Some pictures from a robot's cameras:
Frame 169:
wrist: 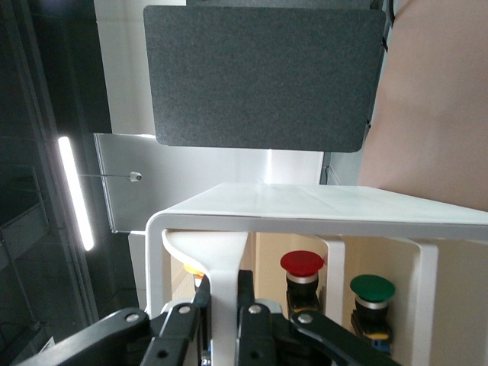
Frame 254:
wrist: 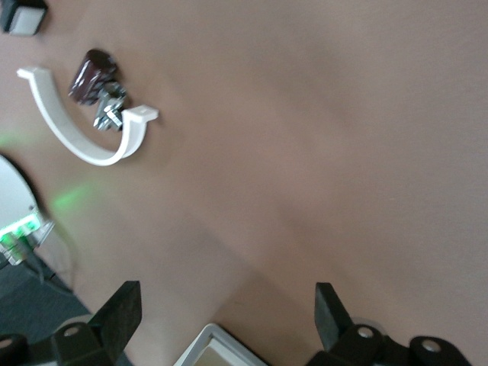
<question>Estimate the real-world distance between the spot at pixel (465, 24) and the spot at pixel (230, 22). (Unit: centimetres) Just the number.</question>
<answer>15.6</answer>
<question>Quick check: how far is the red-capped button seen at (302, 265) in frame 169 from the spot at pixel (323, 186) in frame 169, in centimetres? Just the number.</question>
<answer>25.2</answer>
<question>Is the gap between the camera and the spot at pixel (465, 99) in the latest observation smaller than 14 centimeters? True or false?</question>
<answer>false</answer>
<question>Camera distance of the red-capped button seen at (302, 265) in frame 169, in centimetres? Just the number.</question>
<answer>26.3</answer>
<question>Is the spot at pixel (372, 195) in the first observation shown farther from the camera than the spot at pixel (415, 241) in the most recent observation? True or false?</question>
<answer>true</answer>
